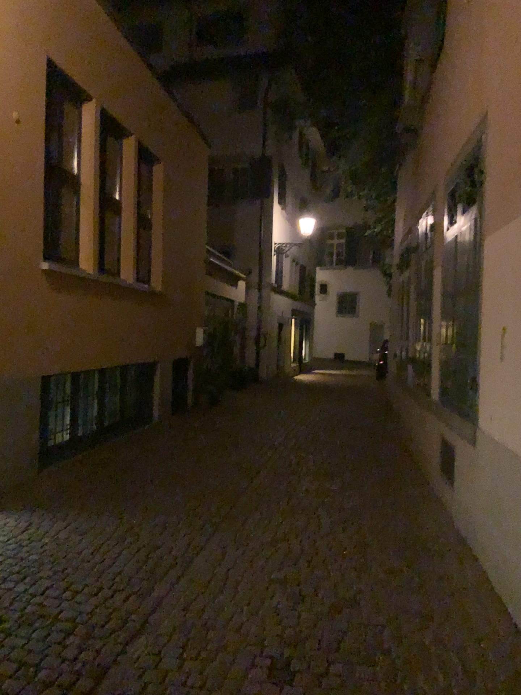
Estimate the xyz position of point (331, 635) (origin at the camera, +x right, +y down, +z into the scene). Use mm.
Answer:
(363, 1498, 2934)

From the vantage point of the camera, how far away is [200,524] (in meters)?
4.57

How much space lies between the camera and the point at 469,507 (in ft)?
13.4

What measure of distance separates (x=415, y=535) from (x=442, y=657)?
5.18 ft

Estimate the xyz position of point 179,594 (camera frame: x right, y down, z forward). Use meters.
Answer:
(-0.47, 1.48, 3.37)

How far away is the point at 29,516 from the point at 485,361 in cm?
354

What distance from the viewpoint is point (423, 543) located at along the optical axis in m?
4.14

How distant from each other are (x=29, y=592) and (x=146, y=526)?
48.4 inches

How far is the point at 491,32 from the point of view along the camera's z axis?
149 inches

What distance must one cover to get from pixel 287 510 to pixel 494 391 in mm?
2078

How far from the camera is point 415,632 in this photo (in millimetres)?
2957

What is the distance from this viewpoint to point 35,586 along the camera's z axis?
3.37 metres

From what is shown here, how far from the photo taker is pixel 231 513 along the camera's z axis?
4844mm

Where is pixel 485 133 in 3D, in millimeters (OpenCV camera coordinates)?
(1530, -1398, 3908)

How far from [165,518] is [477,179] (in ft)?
11.5

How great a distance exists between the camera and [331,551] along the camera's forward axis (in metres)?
4.02

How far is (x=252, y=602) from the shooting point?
10.7 ft
